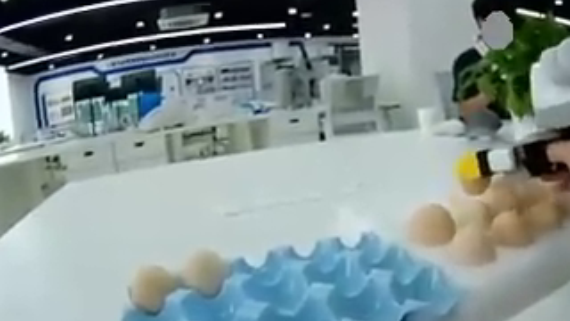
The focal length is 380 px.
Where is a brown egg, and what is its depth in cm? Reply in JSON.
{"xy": [430, 225], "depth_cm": 34.0}
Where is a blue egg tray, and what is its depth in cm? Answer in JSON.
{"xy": [287, 309], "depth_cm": 25.3}
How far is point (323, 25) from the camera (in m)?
6.51
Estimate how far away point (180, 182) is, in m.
0.83
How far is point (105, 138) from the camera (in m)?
2.40
